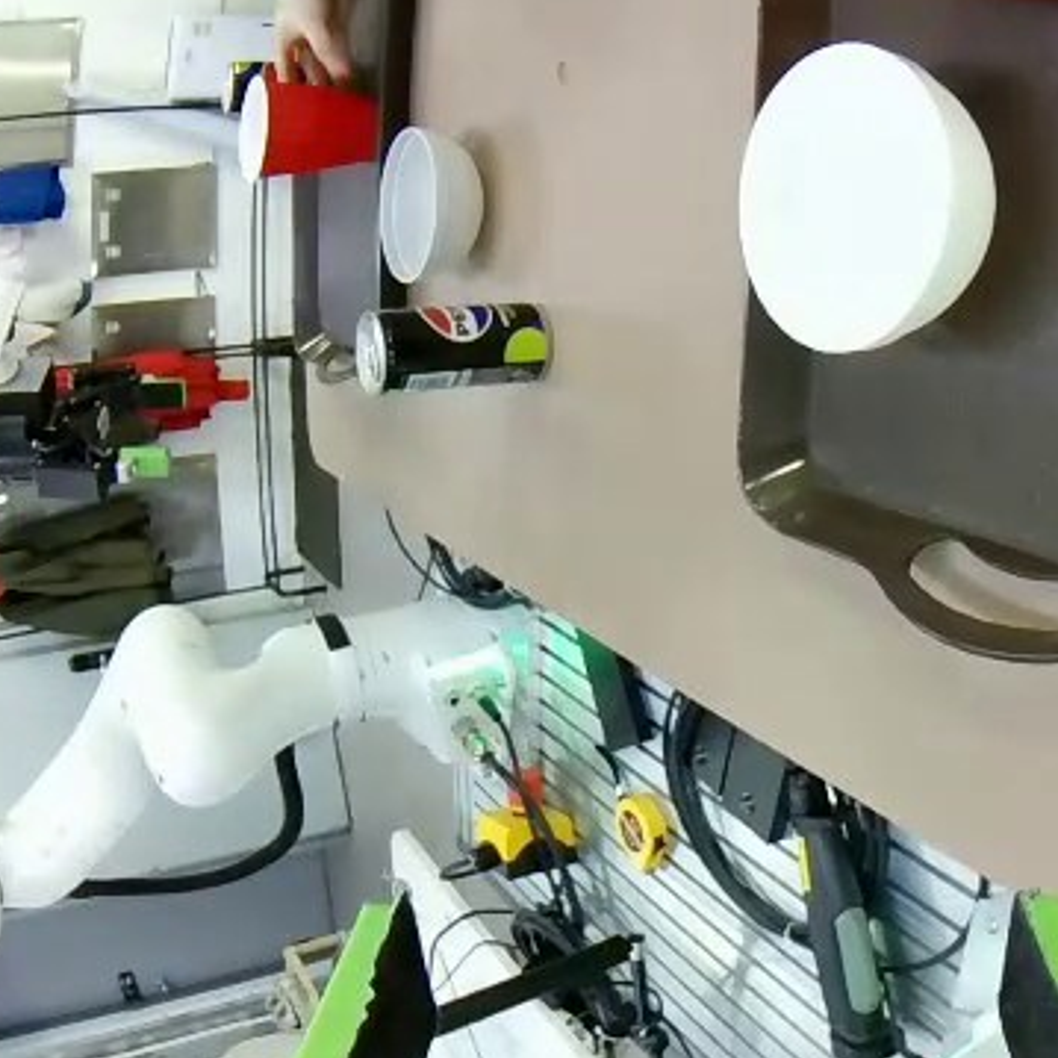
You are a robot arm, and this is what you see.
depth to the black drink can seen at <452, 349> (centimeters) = 62
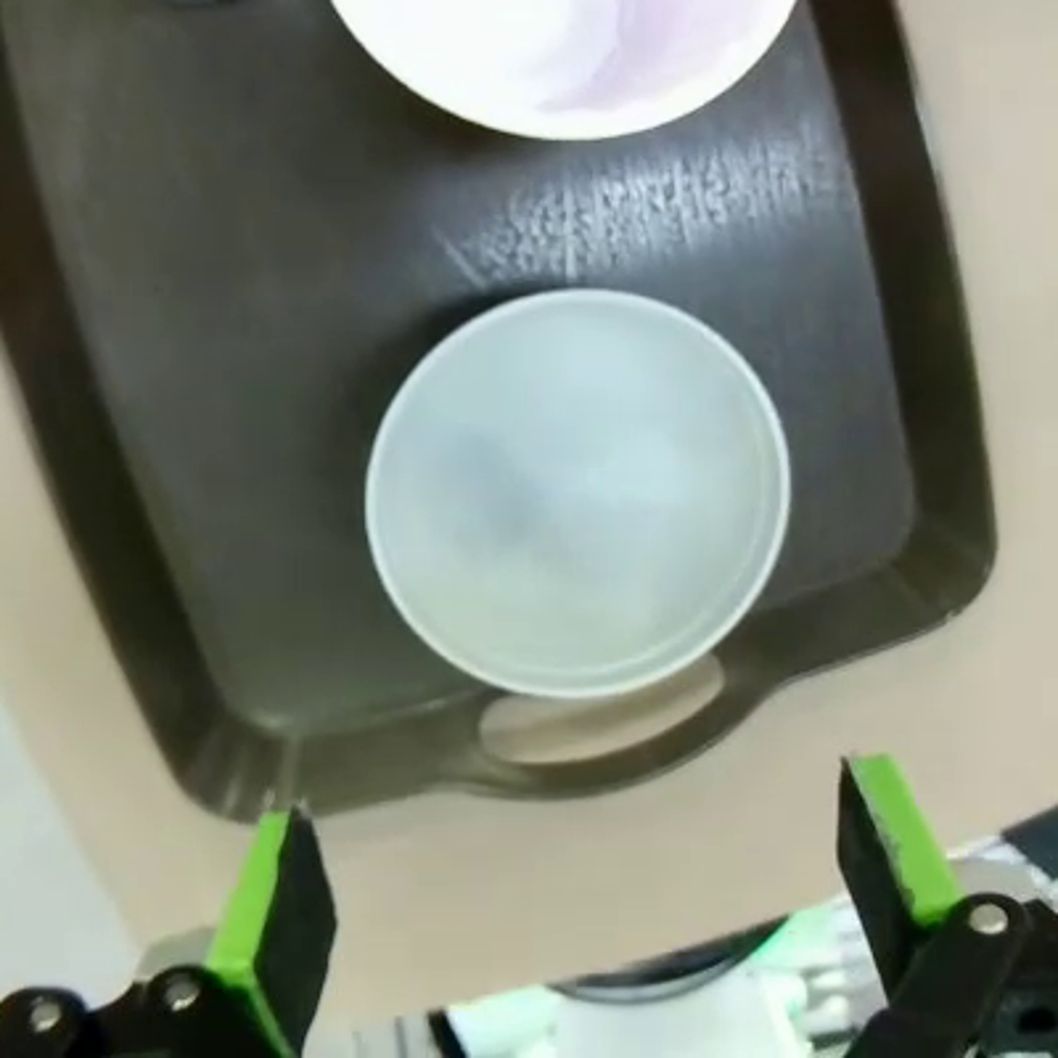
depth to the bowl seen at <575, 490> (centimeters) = 28
